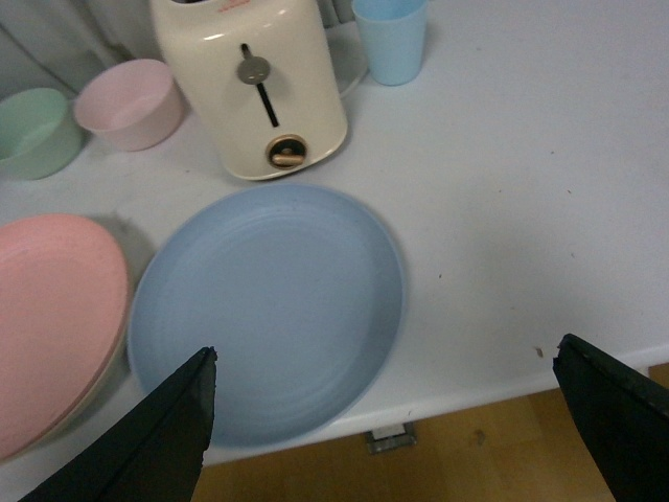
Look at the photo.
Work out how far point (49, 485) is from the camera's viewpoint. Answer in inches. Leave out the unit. 2.4
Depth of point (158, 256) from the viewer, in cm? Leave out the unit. 37.1
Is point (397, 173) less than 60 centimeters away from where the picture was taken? yes
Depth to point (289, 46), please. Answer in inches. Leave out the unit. 12.1
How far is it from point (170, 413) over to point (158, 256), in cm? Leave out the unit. 32.2
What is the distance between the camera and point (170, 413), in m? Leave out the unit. 0.076
